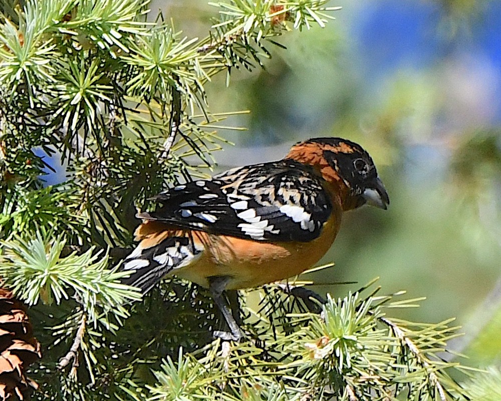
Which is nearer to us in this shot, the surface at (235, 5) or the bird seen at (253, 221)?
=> surface at (235, 5)
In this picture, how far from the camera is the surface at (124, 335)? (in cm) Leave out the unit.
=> 51.5
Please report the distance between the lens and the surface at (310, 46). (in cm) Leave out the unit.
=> 71.3
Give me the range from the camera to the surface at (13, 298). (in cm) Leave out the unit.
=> 46.2
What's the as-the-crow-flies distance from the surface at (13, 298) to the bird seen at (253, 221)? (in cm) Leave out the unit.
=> 16.7
